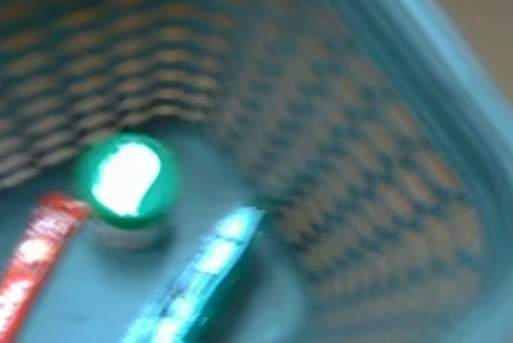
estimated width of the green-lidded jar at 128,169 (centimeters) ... 7
